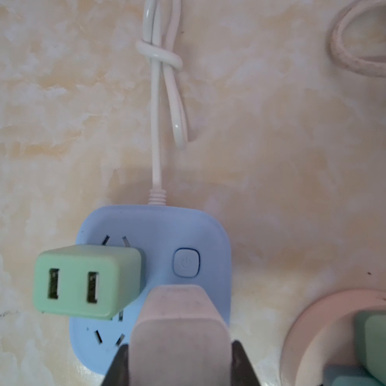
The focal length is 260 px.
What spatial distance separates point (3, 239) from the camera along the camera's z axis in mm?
194

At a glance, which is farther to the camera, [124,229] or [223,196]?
[223,196]

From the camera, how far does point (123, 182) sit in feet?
0.62

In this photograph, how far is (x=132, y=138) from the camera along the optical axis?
193 mm

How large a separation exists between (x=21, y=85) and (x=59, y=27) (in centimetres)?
5.3

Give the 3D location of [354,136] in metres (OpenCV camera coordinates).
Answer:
(0.104, -0.033, 0.180)

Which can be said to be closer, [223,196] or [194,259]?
[194,259]

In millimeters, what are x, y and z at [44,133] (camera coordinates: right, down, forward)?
(-115, -43, 200)

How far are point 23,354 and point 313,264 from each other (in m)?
0.22

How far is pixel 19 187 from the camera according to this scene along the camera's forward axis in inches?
7.77

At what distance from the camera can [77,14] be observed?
208mm

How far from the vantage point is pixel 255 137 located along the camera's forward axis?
18.5 centimetres

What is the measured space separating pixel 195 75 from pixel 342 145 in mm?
109

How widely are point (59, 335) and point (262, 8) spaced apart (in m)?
0.26

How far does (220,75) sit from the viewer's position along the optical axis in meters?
0.19

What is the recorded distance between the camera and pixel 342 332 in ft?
0.46

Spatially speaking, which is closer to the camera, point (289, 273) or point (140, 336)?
point (140, 336)
